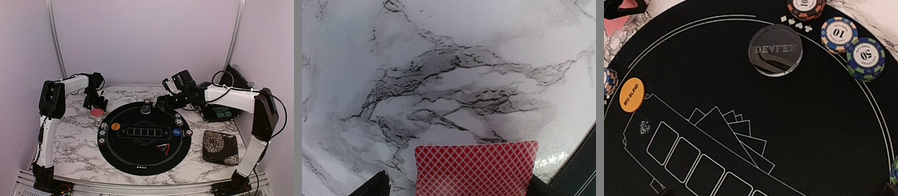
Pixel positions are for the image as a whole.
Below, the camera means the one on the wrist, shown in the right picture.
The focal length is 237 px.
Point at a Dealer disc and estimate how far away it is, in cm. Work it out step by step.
Location: (775, 51)
Edges: (748, 54), (802, 47)
Span in pixels = √((802 - 748)² + (54 - 47)²) = 54 px
Real span ≈ 6.1 cm
Depth = focal length · real span / span in pixels = 237 · 6.1 / 54 = 26.8 cm
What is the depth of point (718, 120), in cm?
25.4
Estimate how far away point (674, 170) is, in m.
0.246
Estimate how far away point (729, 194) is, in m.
0.228
